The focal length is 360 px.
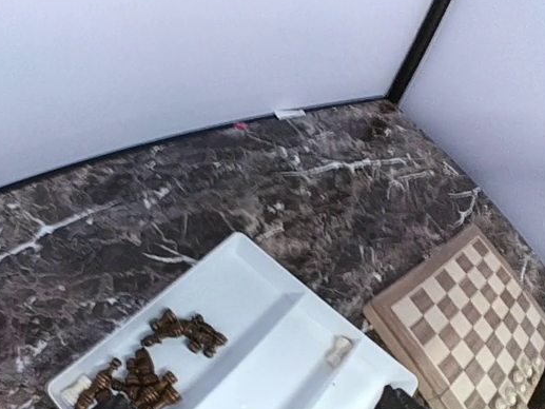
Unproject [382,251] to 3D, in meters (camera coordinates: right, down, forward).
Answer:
(0.155, 0.065, 0.493)

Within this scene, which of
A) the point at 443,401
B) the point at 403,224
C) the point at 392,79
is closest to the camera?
the point at 443,401

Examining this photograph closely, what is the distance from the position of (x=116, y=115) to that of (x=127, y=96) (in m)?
0.032

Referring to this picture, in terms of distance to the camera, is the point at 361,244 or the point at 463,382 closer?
the point at 463,382

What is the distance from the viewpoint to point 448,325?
1.339 ft

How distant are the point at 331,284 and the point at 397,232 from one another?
15.7 cm

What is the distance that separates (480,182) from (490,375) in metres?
0.501

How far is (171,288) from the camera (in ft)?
1.126

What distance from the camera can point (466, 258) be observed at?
0.495m

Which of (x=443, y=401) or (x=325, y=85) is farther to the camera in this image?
(x=325, y=85)

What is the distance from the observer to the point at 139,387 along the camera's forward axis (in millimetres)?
290

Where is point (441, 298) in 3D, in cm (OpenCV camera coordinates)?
(22.5, 12.1, 43.3)

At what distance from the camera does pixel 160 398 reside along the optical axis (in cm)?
28.9

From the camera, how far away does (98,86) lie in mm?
418

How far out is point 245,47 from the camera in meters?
0.519

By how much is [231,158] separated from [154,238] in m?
0.181

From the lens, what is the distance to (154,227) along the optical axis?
42.6 centimetres

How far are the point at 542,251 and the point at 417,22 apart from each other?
57.5 cm

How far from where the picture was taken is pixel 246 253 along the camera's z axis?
1.356 feet

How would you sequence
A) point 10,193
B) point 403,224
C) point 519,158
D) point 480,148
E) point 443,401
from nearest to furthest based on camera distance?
point 443,401, point 10,193, point 403,224, point 519,158, point 480,148

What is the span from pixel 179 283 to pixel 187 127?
0.299 meters

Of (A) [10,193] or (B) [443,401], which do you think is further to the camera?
(A) [10,193]

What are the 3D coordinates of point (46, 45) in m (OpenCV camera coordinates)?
(-0.255, -0.187, 0.333)
